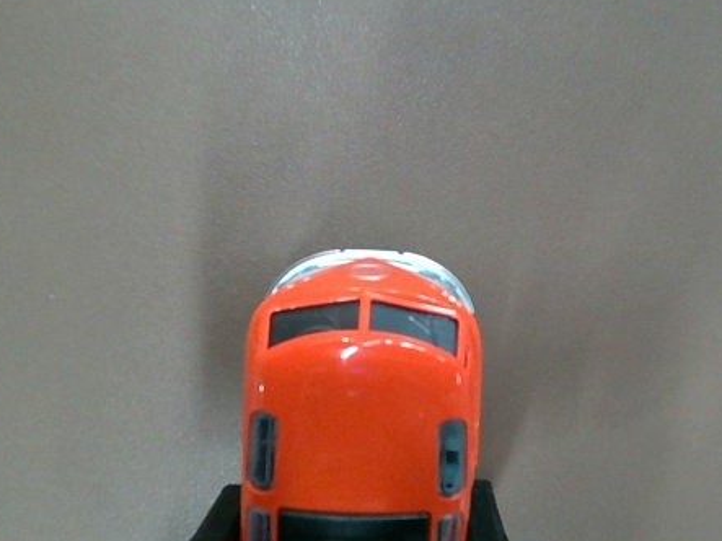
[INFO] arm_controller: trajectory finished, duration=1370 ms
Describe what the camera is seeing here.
A shiny toy vehicle sits at the bottom of the view, seen from above, with dark windows and a silvery strip at its front. Dark pieces, probably part of the gripper, show on either side of it. The rest of the view is a plain greyish-brown surface with soft shadows.
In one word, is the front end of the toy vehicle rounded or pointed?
Rounded
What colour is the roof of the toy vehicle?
The roof is a bright orange-red.
From the camera, how far is point (356, 427)? Answer in m. Roughly is fine.
0.12
which is nearer, the bus at (357, 440) or point (504, 170)
bus at (357, 440)
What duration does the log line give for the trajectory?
1370 ms
